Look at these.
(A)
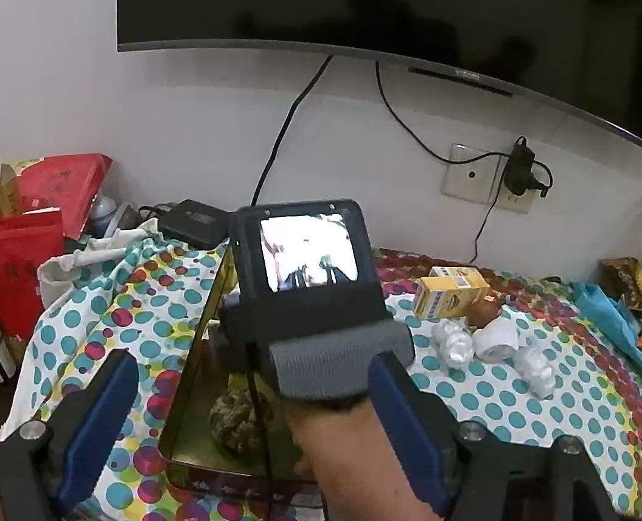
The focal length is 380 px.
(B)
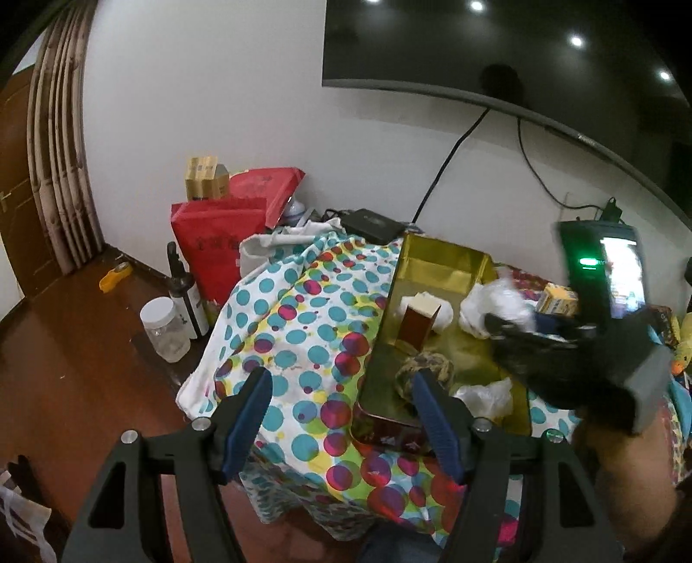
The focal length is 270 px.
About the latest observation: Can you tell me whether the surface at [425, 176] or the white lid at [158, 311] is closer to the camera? The white lid at [158, 311].
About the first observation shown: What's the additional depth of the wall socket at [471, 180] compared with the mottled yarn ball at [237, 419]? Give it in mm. Around 291 mm.
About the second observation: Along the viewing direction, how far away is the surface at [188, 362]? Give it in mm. Around 429 mm.
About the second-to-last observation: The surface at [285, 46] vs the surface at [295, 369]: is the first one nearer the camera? No.
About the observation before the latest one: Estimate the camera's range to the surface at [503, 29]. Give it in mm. Around 359 mm.
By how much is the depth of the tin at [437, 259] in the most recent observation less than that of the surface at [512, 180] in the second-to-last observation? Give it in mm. 76 mm.
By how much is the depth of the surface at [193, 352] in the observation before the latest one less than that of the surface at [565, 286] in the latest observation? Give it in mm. 125 mm.
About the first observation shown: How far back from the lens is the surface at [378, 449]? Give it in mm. Around 160 mm.
